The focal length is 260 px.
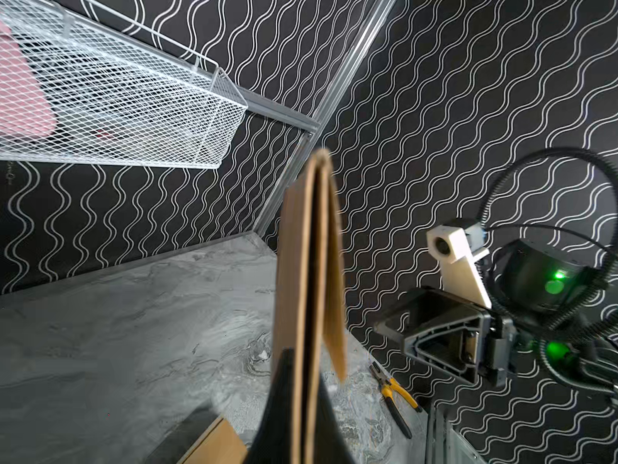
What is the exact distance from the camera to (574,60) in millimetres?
518

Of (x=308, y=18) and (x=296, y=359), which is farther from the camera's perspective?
(x=308, y=18)

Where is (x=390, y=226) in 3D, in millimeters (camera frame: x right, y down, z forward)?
(234, -18, 754)

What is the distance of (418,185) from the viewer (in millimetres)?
701

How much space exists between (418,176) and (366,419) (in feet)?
1.864

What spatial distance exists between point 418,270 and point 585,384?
448mm

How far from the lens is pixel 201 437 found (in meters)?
0.402

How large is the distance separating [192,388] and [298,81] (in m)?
0.668

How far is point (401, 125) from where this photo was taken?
70.4cm

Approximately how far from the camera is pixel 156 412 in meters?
0.398

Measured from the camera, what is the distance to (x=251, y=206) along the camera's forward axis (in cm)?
85.5

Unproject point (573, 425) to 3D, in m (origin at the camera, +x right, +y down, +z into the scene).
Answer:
(0.589, 0.402, 0.616)

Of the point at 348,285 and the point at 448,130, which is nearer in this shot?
the point at 448,130

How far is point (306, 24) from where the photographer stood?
55.2 centimetres

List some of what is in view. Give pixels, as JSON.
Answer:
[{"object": "file bag", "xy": [308, 281]}]

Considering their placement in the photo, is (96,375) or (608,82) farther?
(608,82)

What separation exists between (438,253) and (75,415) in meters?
0.503

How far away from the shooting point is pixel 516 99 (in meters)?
0.573
